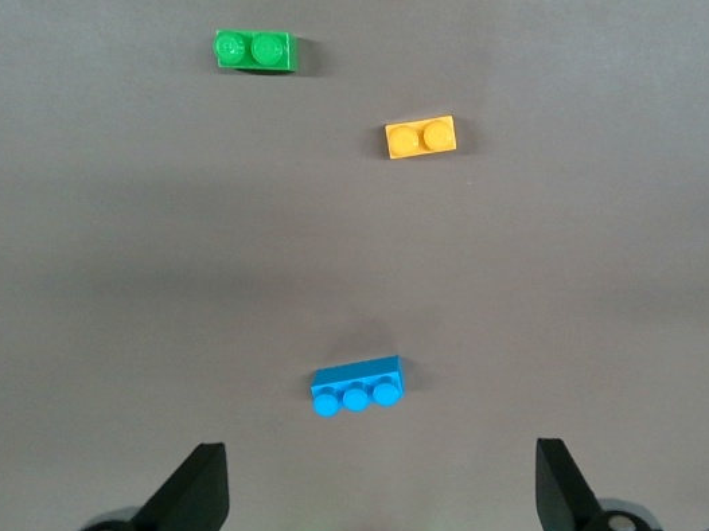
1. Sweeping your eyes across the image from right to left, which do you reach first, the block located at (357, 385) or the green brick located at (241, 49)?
the block
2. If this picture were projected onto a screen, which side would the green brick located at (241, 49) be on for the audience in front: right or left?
left
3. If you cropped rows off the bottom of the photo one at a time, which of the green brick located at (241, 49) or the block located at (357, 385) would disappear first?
the block
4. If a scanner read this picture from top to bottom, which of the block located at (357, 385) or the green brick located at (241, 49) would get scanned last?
the block
